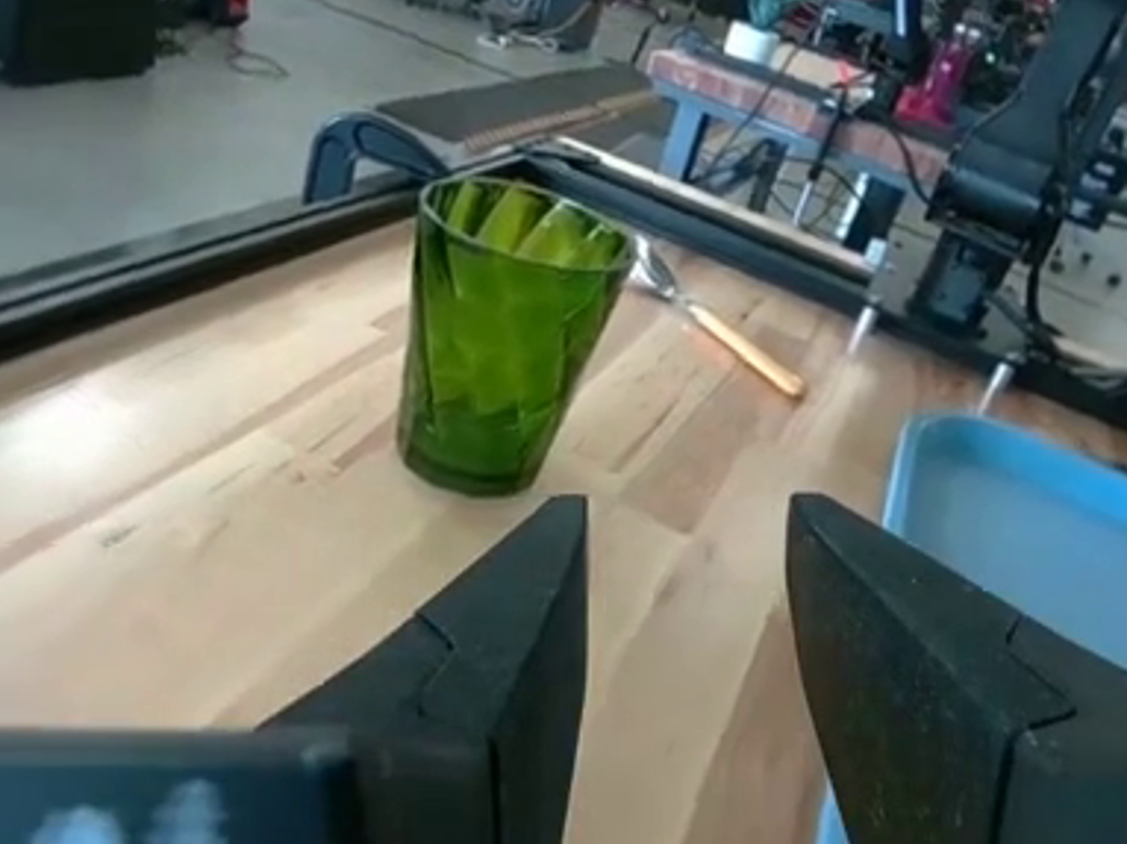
the cup physical width: 7.2 cm
est. distance the cup at (484, 380) to the spoon at (754, 354): 27.7 cm
the cup actual length: 13.6 cm
the cup depth (from camera): 37.7 cm
